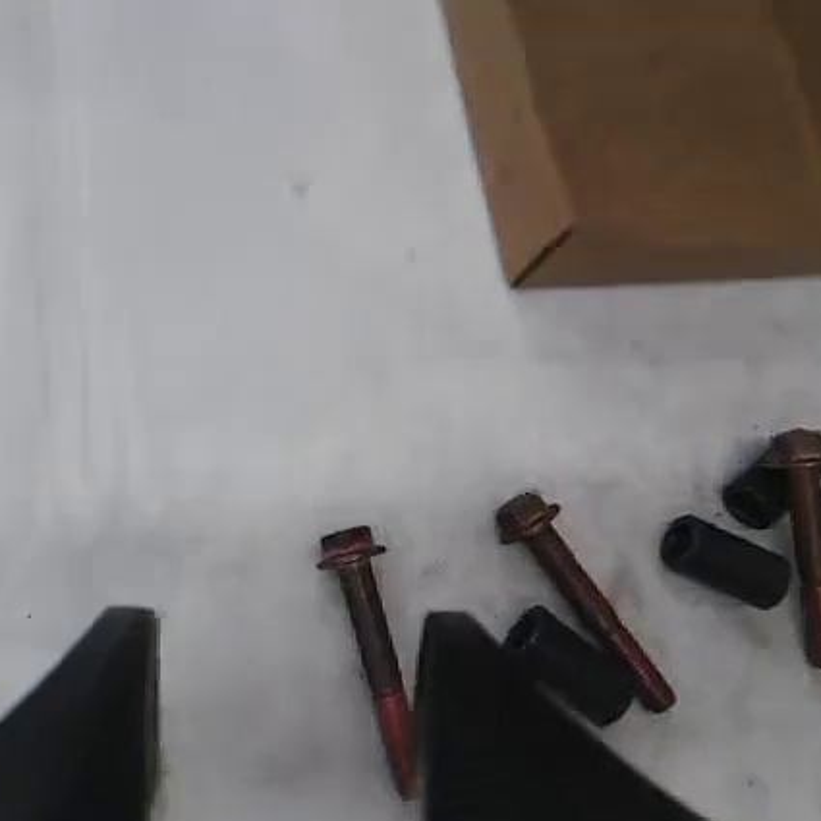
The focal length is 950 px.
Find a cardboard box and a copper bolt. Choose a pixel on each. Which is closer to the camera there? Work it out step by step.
Cardboard box: pixel (667, 140), depth ≈ 35.6 cm
Copper bolt: pixel (800, 452), depth ≈ 29.6 cm
Compare the depths: 29.6 < 35.6
Answer: copper bolt
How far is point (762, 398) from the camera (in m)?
0.327
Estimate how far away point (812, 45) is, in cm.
36.6
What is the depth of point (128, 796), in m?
0.100
